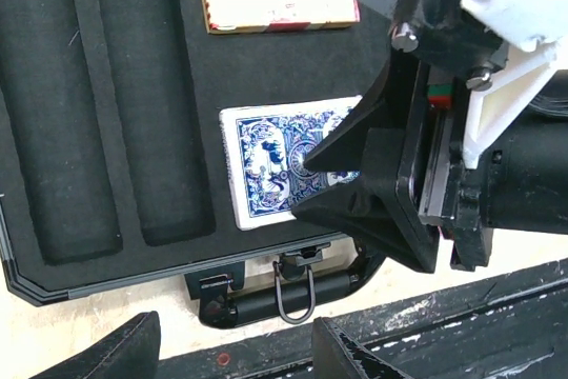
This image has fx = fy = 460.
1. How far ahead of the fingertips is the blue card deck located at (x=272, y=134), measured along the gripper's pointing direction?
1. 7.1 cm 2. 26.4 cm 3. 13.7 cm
3
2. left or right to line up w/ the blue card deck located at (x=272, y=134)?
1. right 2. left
1
